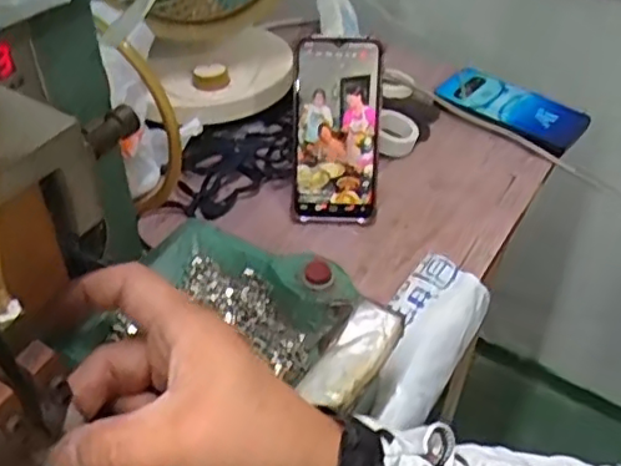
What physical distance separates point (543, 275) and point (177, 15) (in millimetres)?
800

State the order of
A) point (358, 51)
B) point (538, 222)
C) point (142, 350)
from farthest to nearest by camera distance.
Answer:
point (538, 222) > point (358, 51) > point (142, 350)

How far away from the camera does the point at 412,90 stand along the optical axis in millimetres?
817

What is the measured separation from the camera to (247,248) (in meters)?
0.542

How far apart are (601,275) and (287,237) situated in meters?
0.762

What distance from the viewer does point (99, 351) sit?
286 millimetres

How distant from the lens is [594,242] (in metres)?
1.127

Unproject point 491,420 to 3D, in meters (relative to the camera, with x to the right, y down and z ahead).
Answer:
(0.379, 0.392, 1.486)

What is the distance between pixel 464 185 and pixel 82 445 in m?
0.519

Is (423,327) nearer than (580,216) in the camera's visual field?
Yes

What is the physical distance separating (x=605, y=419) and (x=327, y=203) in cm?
101.3

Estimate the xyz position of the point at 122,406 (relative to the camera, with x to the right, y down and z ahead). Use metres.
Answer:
(-0.078, 0.073, 0.296)

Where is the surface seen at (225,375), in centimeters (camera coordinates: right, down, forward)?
(-3.2, 5.3, 26.3)

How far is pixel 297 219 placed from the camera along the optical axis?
26.22 inches

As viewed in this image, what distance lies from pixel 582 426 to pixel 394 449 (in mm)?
1285

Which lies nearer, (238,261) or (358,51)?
(238,261)

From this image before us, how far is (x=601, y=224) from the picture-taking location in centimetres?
108.3

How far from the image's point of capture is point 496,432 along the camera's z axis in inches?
58.70

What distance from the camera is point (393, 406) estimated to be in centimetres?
53.1

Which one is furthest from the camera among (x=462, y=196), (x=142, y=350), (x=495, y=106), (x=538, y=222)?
(x=538, y=222)

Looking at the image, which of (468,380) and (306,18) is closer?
(306,18)

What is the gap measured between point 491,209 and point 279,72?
0.259 m

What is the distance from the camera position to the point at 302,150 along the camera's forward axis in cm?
64.4
